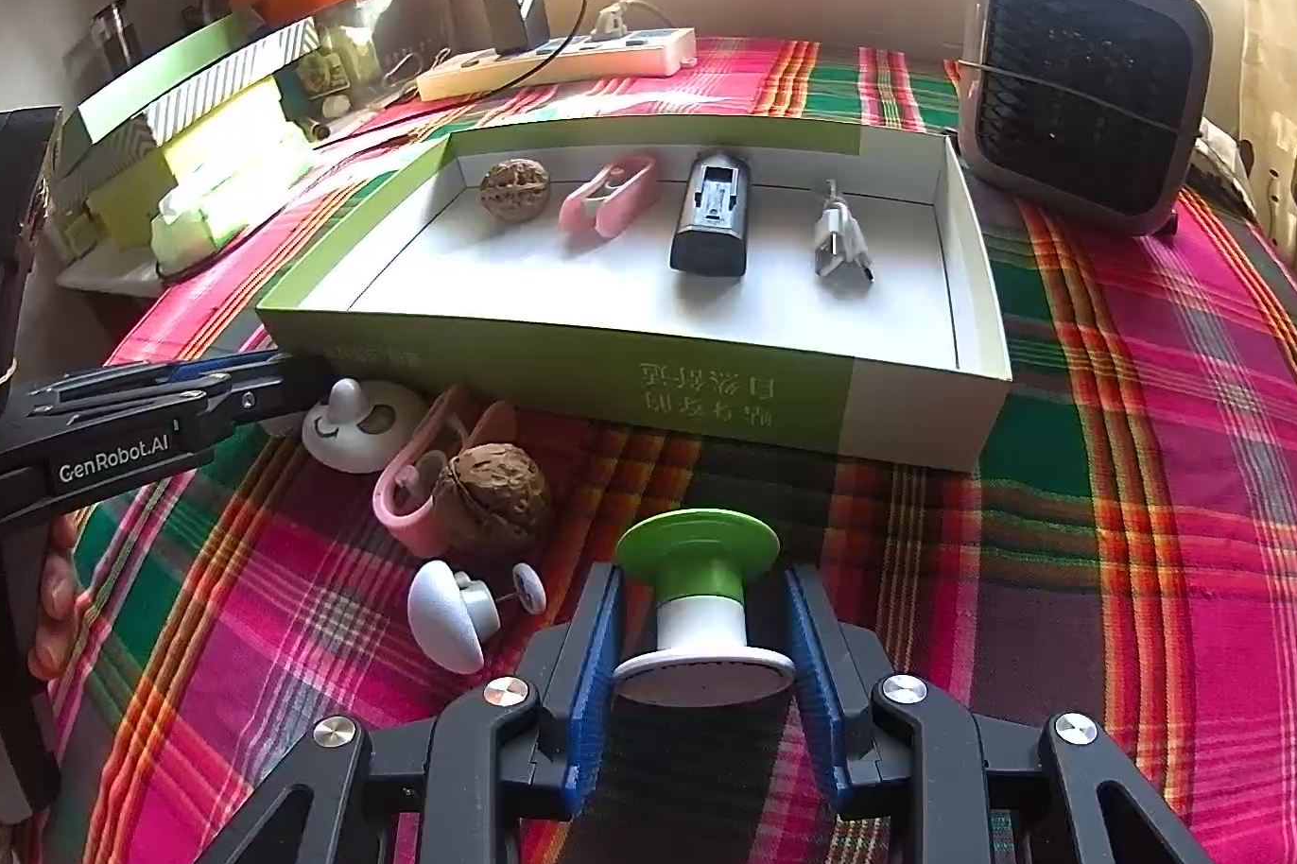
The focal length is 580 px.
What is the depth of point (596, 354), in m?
0.142
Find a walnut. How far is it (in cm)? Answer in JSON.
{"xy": [493, 506], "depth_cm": 12.1}
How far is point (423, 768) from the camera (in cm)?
6.4
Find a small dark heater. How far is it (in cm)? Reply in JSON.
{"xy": [1087, 53], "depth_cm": 16.3}
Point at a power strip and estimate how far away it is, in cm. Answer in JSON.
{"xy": [641, 53], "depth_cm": 37.5}
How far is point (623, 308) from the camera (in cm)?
19.6
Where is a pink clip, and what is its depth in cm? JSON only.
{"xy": [625, 185], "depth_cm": 22.0}
